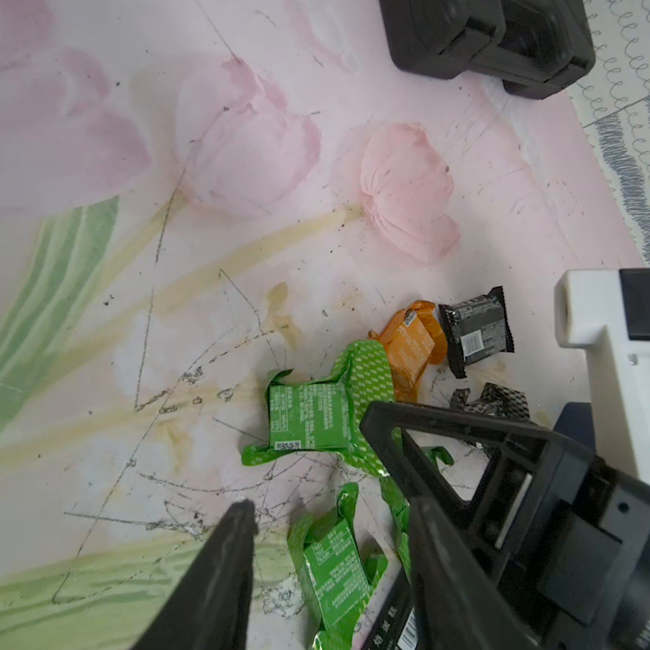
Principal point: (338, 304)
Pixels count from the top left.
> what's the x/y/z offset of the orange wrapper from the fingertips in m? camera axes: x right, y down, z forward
[0.055, -0.027, 0.174]
